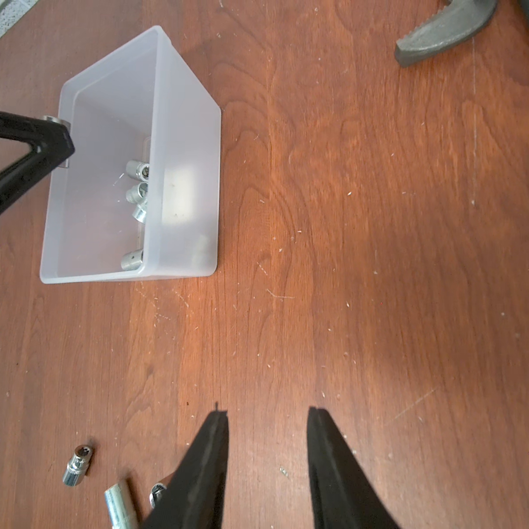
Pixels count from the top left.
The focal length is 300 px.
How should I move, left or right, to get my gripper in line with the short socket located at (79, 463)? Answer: left
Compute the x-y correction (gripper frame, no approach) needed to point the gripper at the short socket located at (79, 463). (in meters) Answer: left: 0.165 / down: 0.172
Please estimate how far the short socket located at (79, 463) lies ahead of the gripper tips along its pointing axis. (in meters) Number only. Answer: 0.091
